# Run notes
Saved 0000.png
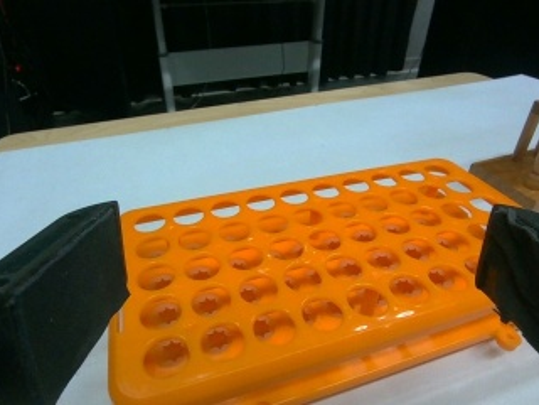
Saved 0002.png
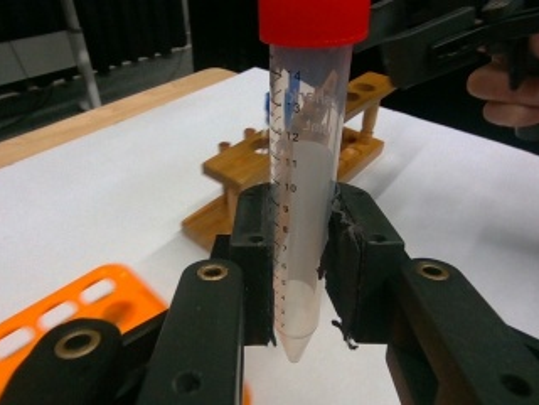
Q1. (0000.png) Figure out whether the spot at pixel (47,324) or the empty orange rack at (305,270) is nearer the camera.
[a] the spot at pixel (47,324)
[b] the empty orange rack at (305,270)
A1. a

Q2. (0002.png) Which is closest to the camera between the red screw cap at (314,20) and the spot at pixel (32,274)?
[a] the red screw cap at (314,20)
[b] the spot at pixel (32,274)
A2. a

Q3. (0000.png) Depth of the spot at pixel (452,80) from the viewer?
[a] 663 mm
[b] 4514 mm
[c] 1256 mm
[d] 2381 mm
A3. a

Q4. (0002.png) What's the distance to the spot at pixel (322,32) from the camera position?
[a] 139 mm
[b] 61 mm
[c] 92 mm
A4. b

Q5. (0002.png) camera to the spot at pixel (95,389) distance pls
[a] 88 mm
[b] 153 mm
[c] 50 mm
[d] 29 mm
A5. c

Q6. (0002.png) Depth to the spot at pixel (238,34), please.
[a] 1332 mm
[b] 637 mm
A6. a

